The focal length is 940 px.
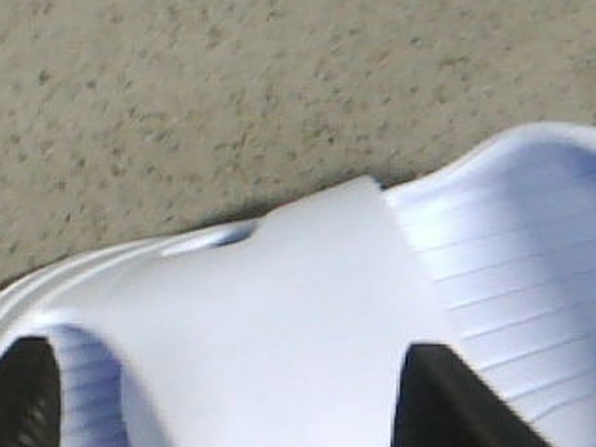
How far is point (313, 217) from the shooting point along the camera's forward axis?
22.6cm

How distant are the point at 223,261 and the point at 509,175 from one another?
0.10 m

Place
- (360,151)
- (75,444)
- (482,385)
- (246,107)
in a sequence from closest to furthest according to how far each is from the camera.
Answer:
1. (482,385)
2. (75,444)
3. (246,107)
4. (360,151)

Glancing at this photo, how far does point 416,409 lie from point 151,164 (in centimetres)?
17.1

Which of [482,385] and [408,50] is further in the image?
[408,50]

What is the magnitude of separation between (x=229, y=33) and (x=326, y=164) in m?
0.05

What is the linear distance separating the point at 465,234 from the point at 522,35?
0.16m

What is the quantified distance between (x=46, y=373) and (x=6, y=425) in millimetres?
12

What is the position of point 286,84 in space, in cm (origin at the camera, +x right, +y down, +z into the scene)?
(-0.4, -4.6, 31.1)

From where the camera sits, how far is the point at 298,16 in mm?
329

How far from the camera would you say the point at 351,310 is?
0.21 metres

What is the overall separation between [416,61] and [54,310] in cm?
20.6

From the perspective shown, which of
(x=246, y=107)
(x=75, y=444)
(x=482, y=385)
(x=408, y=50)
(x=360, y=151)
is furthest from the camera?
(x=408, y=50)

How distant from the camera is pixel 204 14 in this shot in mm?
303

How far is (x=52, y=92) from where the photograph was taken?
25.7 centimetres

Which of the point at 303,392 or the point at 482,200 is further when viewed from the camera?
the point at 482,200

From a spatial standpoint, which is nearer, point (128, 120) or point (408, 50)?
point (128, 120)

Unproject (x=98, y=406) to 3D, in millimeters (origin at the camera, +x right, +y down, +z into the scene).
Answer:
(-42, 38, 197)

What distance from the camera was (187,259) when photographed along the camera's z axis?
20.8cm

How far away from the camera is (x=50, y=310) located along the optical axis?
0.632 feet

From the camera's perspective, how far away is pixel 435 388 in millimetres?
104

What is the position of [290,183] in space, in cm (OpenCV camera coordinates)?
(-0.2, -1.3, 29.5)

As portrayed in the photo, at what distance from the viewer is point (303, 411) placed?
0.20 meters
